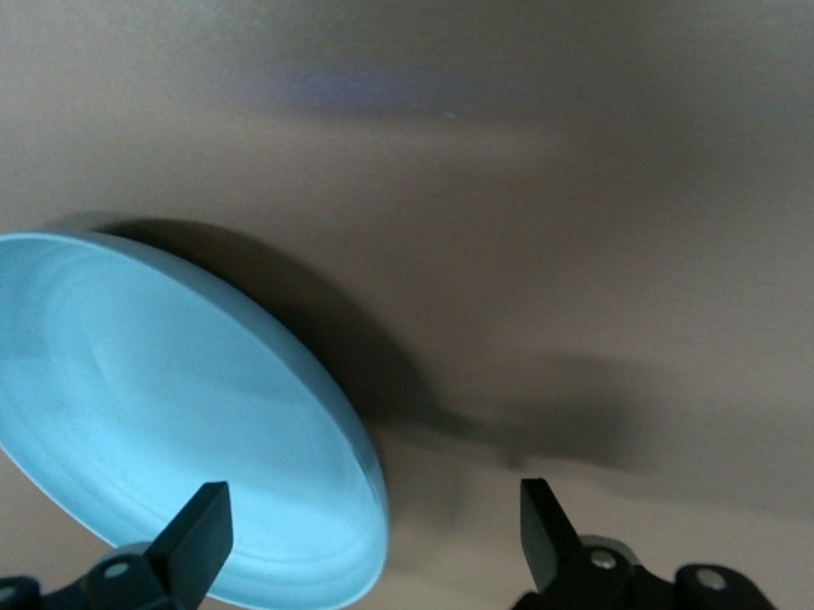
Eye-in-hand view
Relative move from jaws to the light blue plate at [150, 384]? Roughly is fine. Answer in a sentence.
That's 10 cm left, 2 cm up and 5 cm forward.

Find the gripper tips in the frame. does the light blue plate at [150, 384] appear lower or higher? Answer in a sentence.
The light blue plate at [150, 384] is higher in the frame.

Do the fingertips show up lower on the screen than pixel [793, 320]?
Yes.

